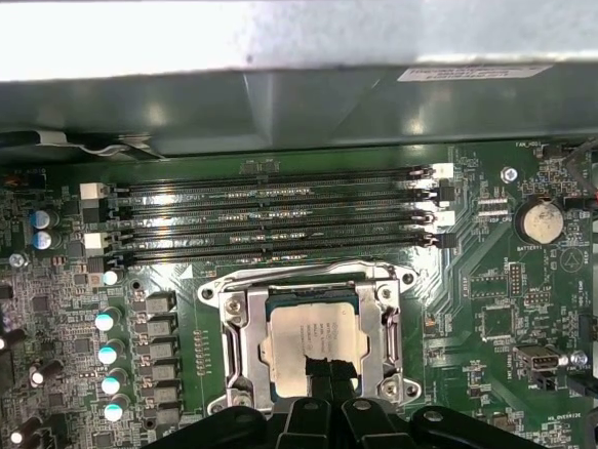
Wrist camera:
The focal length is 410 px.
* **estimated 3D distance, the round silver coin battery at pixel (540, 219) to the green motherboard at pixel (489, 288):** 4.1 cm
* **the surface at (551, 287) range from camera:** 20.2 cm
* **distance between the surface at (455, 168) and the surface at (440, 392):** 11.1 cm
